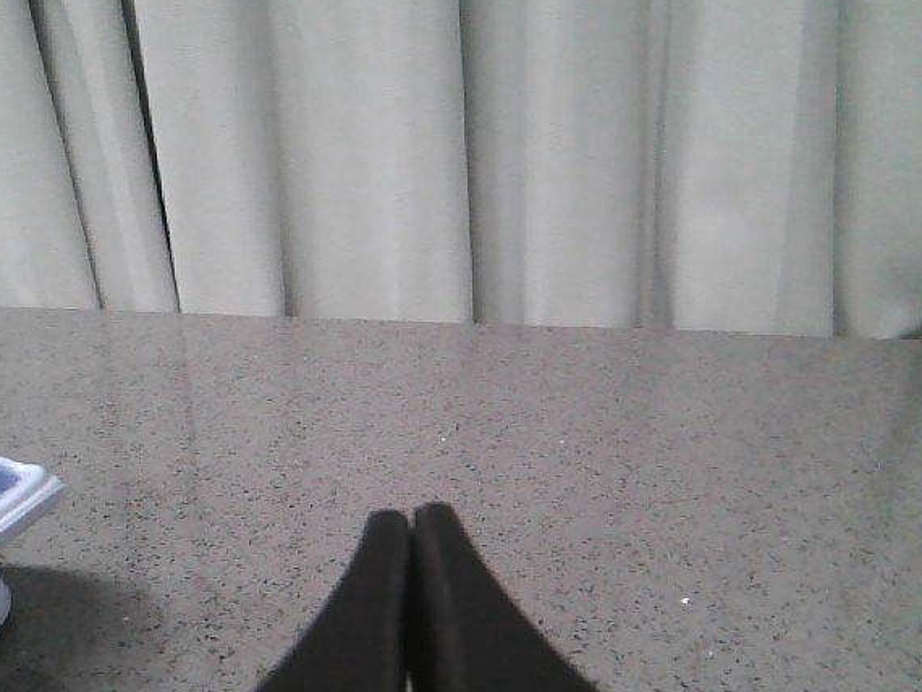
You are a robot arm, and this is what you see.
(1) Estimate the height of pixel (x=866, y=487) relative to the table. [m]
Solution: 0.000 metres.
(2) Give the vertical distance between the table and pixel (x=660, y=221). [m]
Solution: 0.085 metres.
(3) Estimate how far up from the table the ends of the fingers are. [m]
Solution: 0.169 metres.
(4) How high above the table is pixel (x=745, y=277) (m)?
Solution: 0.045 metres.
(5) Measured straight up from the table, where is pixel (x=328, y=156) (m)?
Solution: 0.135 metres.
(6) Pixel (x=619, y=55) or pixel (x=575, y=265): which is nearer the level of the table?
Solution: Pixel (x=575, y=265).
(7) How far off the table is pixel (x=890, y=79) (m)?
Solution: 0.195 metres.
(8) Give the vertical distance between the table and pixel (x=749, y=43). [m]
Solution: 0.220 metres.
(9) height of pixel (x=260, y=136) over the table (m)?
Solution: 0.153 metres.
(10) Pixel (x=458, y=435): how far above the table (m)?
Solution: 0.000 metres.
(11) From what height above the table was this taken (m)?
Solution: 0.245 metres.
